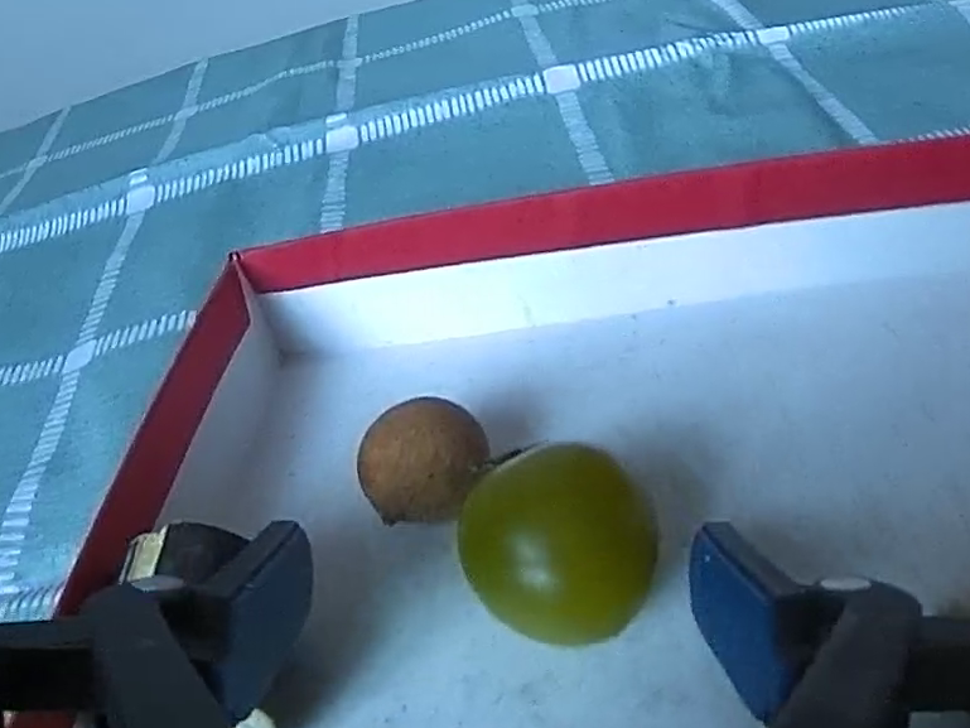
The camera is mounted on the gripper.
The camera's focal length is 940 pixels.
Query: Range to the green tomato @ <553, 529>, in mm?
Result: I'd estimate 151 mm.
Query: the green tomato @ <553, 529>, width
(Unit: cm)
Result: 3.4 cm
